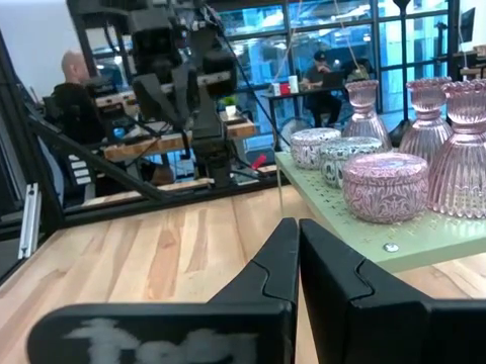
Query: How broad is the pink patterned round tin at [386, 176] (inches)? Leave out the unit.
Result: 2.4
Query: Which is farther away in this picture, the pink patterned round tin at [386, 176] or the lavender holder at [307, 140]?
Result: lavender holder
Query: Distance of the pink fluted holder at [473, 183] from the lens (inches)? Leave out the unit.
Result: 9.1
